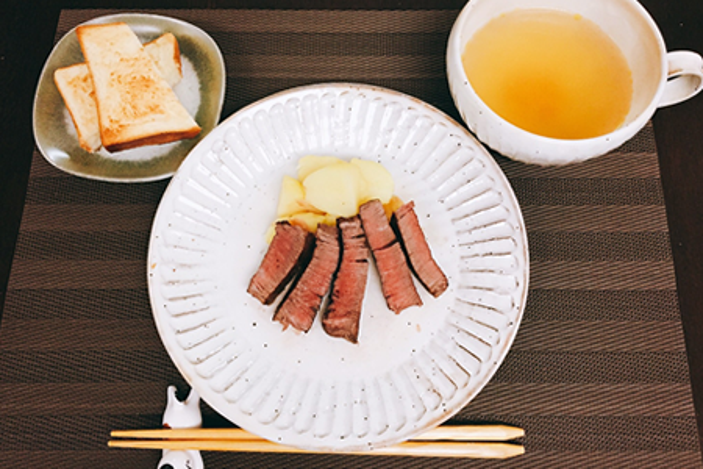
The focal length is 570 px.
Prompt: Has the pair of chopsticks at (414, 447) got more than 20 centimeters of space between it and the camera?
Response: yes

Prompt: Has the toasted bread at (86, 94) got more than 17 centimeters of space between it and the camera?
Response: yes

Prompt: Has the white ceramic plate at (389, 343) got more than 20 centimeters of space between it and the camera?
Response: yes

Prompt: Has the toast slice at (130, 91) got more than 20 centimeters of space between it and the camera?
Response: yes

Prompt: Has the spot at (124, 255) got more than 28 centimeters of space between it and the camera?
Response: yes

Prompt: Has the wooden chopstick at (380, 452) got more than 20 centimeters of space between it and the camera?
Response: yes

